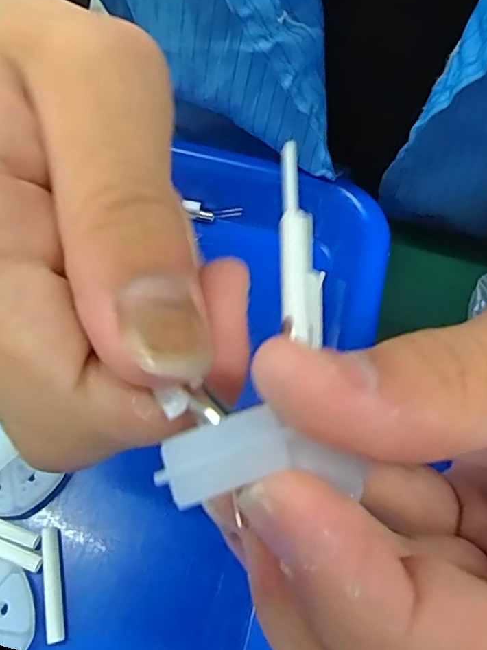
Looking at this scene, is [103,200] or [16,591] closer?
[103,200]

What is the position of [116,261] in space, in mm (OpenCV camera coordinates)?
(-20, -10, 82)

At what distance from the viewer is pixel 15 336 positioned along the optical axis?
7.9cm

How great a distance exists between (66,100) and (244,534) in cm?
7.8

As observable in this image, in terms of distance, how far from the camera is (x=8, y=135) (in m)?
0.090

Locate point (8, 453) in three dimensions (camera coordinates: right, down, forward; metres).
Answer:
(-0.079, 0.043, 0.179)

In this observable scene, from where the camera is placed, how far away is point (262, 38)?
16.8 cm

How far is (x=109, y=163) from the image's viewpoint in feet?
0.284

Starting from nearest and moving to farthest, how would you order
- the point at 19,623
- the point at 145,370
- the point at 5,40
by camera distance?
the point at 145,370, the point at 5,40, the point at 19,623

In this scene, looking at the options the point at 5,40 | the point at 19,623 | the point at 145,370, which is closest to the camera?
the point at 145,370

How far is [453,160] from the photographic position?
203 millimetres

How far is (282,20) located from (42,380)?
5.73 inches

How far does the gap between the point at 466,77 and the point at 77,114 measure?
11.8cm

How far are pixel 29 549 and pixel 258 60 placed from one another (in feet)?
0.614

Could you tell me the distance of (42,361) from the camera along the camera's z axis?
7.8 cm

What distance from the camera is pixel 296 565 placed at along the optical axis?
0.217 feet

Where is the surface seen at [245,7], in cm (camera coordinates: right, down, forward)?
(0.1, -9.7, 16.1)

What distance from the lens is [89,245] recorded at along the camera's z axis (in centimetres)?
8.3

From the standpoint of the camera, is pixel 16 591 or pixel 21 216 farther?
pixel 16 591

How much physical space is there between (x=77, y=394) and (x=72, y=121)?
0.047 m

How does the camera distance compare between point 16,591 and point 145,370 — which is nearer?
point 145,370

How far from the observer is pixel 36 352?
7.8cm
